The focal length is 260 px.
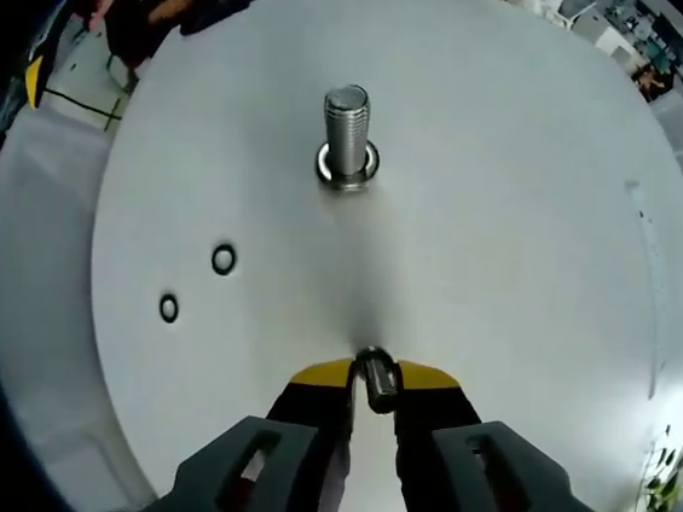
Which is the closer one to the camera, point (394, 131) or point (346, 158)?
point (346, 158)

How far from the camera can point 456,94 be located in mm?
164

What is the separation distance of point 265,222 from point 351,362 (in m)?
0.092

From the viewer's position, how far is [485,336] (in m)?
0.128

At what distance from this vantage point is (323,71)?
17.1 cm

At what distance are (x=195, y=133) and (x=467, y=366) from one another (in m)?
0.252

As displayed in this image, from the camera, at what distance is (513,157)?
15.1 cm

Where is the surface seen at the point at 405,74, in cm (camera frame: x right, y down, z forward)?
(5.0, -15.1, 16.9)

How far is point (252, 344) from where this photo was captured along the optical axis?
0.133 meters

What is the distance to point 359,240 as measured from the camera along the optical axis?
0.466 ft

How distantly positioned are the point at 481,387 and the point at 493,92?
23.7 centimetres

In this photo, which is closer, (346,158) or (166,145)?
(346,158)

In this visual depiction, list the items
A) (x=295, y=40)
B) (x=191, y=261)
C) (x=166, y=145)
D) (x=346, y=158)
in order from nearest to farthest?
1. (x=346, y=158)
2. (x=191, y=261)
3. (x=166, y=145)
4. (x=295, y=40)

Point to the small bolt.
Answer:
(380, 383)

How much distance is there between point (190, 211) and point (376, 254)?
4.94 inches

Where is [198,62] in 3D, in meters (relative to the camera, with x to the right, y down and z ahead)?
(-0.164, -0.210, 0.189)

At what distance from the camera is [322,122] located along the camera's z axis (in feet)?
0.523

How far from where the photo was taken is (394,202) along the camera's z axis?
146 mm
